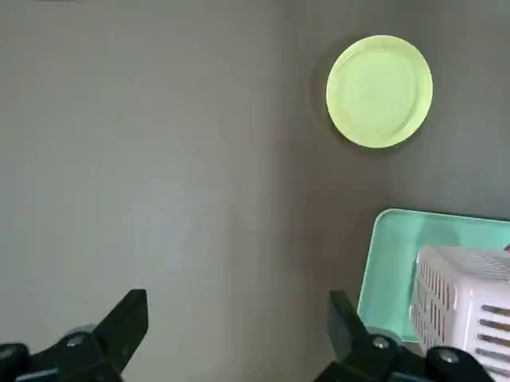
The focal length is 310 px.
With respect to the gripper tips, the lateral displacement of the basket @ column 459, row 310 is 9.0 in to the right.
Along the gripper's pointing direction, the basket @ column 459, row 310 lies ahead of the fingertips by 6.8 in.
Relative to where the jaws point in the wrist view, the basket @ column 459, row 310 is 3.8 in down.
